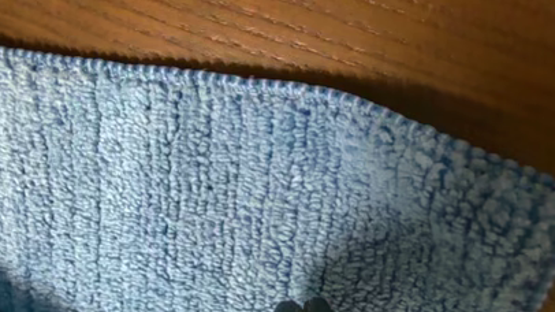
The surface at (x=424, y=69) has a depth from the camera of 8.4 centimeters.
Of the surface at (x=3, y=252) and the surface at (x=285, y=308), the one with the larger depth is the surface at (x=3, y=252).
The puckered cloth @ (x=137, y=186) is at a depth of 10.6 centimeters.
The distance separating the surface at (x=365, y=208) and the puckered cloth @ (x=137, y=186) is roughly 5.3 centimeters.
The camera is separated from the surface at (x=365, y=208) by 9.0 centimeters.
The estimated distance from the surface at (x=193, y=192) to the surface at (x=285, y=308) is 3.4 centimeters.
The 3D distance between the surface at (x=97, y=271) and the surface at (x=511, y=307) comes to 9.8 centimeters.
